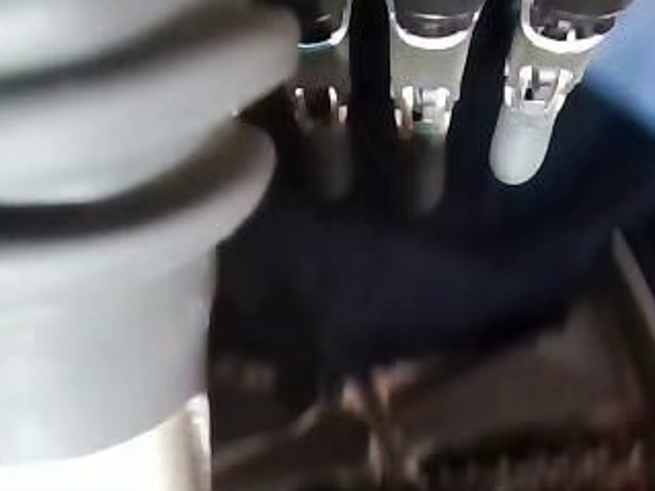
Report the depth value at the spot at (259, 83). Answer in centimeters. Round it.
Around 7 centimeters.

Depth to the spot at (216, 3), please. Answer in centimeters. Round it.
Approximately 6 centimeters.

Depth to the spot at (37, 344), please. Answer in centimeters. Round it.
Roughly 6 centimeters from the viewpoint.

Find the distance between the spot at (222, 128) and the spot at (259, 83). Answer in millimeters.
Close to 6 millimeters.

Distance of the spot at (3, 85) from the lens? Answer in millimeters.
That's 54 millimeters.

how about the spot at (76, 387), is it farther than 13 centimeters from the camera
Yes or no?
No.

